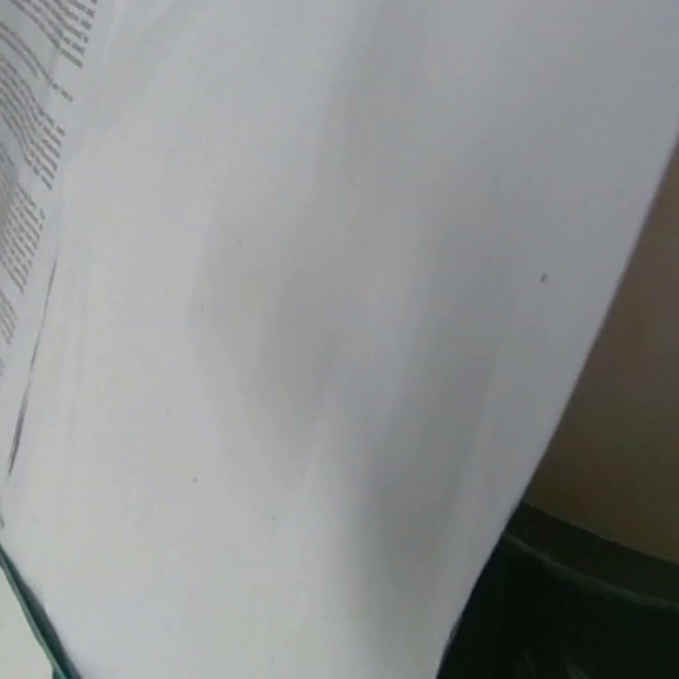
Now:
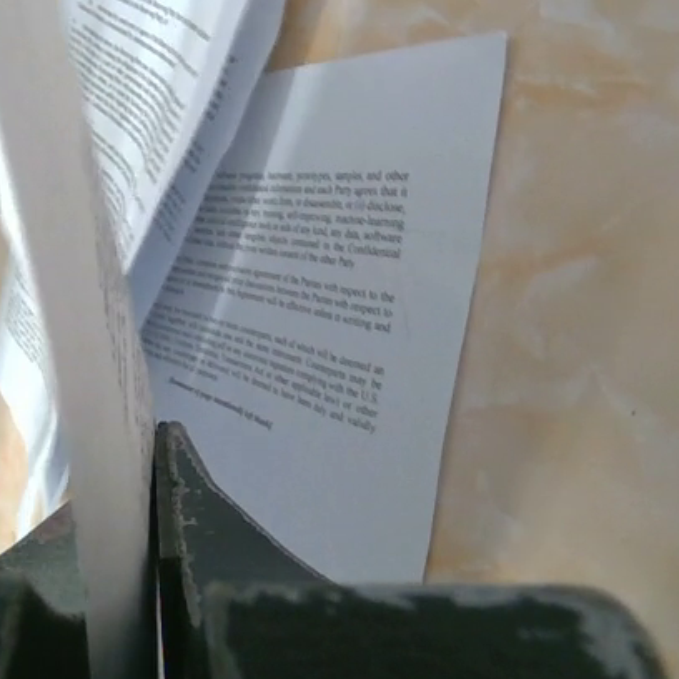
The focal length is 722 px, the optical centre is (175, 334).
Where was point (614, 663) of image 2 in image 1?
on the gripper
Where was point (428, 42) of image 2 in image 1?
out of view
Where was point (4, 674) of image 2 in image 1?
on the gripper
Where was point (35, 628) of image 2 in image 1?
on the gripper
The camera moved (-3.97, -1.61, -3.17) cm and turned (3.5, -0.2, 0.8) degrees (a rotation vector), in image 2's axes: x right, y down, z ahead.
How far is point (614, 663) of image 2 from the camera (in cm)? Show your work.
Same point in image 1: it moves with the camera, so can't triangulate
Depth ≈ 3.2 cm
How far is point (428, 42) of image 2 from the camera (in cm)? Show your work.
Same point in image 1: out of view, so can't triangulate
Depth ≈ 19.2 cm
